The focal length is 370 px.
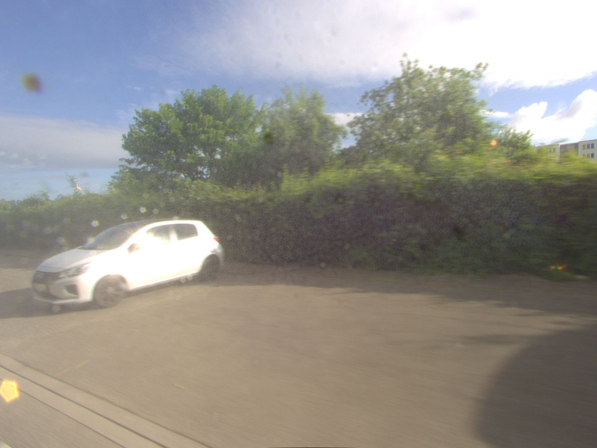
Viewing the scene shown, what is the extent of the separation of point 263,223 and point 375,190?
11.0 feet

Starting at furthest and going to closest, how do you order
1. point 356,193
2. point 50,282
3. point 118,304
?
1. point 356,193
2. point 118,304
3. point 50,282

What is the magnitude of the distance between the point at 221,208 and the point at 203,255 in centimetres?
316

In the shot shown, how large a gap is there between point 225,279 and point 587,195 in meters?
7.92

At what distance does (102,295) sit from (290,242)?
4.75 meters

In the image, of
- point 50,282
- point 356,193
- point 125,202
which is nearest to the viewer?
point 50,282

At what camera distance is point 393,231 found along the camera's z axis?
27.3ft

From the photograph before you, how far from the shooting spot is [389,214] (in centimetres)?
867

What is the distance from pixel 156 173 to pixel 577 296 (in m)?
21.8

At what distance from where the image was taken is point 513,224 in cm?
737

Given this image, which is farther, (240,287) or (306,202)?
(306,202)

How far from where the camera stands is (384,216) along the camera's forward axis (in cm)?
871

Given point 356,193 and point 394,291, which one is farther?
point 356,193

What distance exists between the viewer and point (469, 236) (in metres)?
7.87

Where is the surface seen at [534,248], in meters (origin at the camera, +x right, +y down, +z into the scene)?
(4.66, 0.46, 7.07)

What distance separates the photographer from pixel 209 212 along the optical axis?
12.0 metres

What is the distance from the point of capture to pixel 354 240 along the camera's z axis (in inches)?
363

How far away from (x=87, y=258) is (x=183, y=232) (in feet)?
8.74

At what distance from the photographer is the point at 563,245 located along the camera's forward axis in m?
6.89

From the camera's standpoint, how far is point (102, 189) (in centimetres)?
1705

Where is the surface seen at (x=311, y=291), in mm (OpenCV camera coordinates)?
(245, 1229, 6867)

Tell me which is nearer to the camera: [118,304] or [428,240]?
[118,304]

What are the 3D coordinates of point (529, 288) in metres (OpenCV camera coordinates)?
(4.09, 1.09, 6.35)
